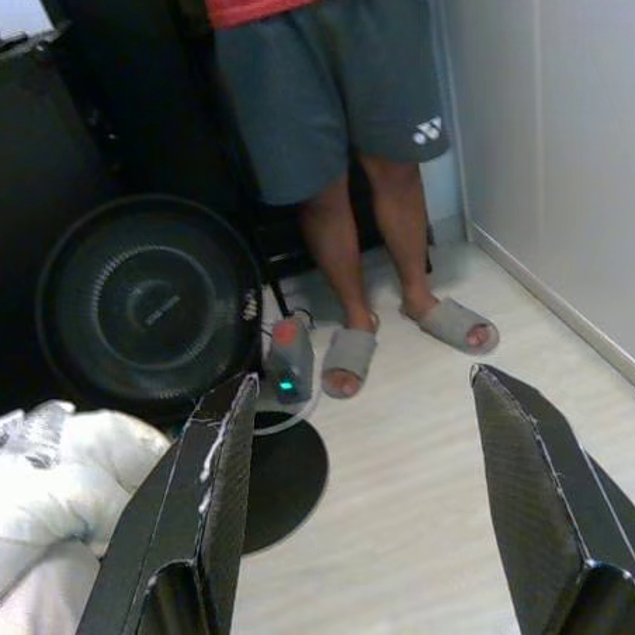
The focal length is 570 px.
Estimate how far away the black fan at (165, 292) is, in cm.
83.1
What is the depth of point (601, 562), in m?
0.067
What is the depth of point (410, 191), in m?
1.162
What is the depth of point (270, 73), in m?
0.919
